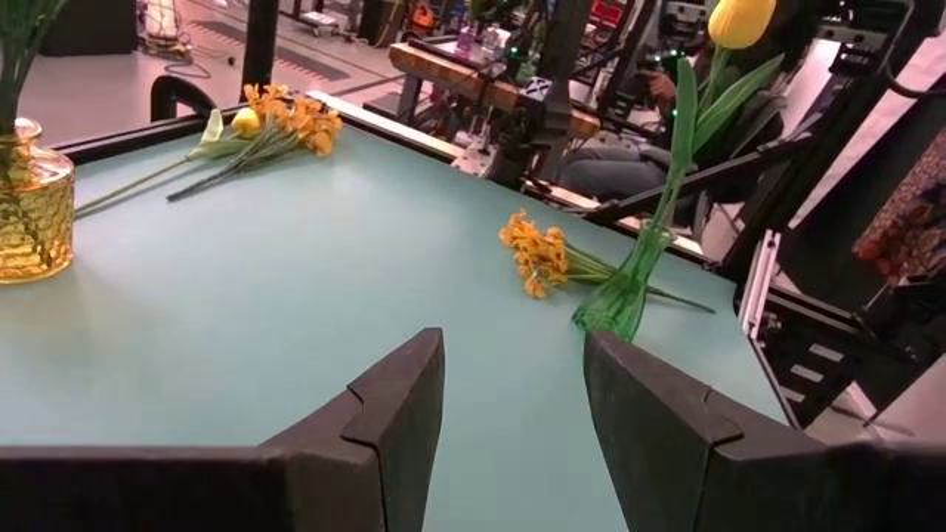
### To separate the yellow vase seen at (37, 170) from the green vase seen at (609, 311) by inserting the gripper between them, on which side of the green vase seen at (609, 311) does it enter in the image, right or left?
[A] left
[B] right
A

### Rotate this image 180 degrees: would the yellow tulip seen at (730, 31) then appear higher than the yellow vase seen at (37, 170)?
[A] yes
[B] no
B

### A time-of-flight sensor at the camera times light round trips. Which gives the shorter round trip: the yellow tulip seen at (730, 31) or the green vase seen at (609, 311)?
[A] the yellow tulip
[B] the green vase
A

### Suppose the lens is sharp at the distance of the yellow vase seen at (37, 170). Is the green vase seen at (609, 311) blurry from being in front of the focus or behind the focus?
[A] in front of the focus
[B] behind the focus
B

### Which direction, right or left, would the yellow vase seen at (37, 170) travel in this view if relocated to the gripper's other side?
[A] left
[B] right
B

